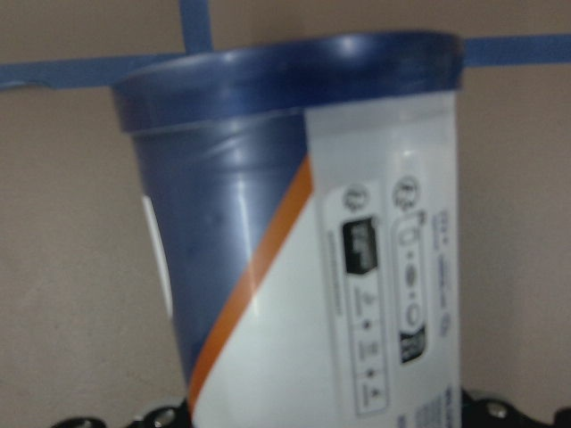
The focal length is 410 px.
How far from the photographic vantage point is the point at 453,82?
3.72 inches

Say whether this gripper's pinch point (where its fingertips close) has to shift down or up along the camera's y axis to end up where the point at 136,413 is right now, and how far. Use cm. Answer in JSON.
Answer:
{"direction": "down", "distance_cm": 2.4}

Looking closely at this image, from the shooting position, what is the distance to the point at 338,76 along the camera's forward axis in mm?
76

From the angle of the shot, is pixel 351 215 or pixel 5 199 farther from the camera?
pixel 5 199

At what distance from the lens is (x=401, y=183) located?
88 millimetres

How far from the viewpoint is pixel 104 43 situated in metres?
0.136

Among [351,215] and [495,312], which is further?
[495,312]

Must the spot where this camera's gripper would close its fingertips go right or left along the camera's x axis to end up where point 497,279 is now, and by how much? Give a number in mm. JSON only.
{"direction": "right", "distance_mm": 68}

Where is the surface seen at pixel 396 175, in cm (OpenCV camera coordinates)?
(2.3, -0.8, 8.7)

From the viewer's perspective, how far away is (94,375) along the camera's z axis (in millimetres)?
168

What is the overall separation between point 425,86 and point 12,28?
132mm

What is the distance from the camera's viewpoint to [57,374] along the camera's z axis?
16.8 centimetres

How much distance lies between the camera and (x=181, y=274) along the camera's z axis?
0.311ft

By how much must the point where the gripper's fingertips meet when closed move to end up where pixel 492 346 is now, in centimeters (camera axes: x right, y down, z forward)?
(6.9, -0.6, 0.4)

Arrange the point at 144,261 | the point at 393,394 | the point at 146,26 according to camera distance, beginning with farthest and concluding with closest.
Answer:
1. the point at 144,261
2. the point at 146,26
3. the point at 393,394

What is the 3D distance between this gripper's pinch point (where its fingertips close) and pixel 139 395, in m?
0.075

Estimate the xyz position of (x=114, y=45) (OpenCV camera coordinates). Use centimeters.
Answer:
(-5.7, -5.6, 13.6)

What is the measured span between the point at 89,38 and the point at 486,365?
7.47 inches

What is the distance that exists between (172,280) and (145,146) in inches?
1.26

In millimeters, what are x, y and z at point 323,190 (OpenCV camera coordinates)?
(7, -5, 81)

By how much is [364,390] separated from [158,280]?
0.093 m

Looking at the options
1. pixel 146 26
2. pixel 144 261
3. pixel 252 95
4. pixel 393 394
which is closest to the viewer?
pixel 252 95

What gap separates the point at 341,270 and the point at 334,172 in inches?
0.81

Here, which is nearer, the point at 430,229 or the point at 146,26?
the point at 430,229

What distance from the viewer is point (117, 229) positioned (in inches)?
5.98

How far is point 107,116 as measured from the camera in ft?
0.465
